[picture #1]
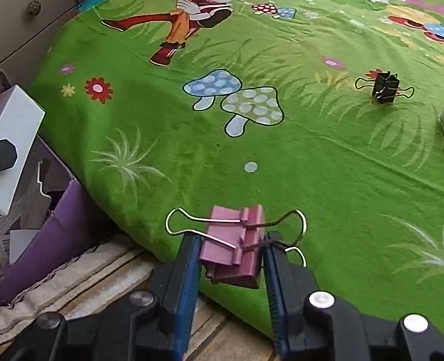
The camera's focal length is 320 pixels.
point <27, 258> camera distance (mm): 208
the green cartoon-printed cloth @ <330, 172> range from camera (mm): 225
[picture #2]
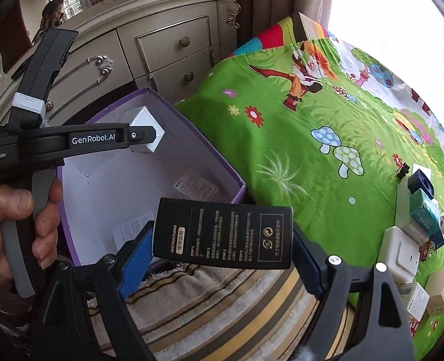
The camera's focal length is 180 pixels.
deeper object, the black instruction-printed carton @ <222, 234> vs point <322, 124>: point <322, 124>
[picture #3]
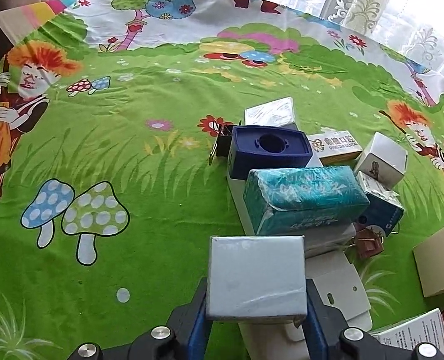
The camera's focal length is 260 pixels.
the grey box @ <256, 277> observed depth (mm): 93
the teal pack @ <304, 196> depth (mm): 129
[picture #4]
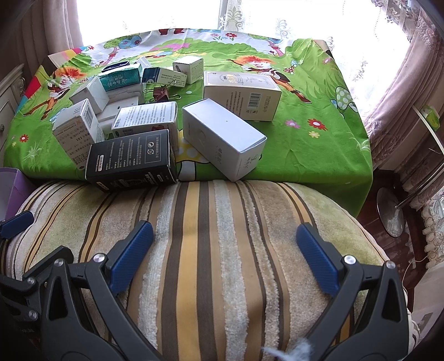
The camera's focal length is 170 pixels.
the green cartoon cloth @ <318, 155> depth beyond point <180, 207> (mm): 78
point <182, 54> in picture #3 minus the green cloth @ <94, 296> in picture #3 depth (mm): 214
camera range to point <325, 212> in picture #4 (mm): 132
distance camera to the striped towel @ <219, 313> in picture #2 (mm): 114
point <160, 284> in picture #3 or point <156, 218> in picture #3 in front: point <160, 284> in picture #3
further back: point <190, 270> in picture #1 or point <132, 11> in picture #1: point <132, 11> in picture #1
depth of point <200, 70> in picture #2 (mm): 461
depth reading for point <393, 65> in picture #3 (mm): 439
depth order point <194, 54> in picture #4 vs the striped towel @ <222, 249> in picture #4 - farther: point <194, 54> in picture #4
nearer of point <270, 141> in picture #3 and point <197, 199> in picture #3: point <270, 141> in picture #3
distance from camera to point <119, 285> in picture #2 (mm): 59
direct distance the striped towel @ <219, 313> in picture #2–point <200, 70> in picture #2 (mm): 559
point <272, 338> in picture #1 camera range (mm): 173
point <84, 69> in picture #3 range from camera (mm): 314
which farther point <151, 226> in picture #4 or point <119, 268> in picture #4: point <151, 226> in picture #4
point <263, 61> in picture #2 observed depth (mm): 283
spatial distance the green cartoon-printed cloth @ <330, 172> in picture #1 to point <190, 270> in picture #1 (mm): 161
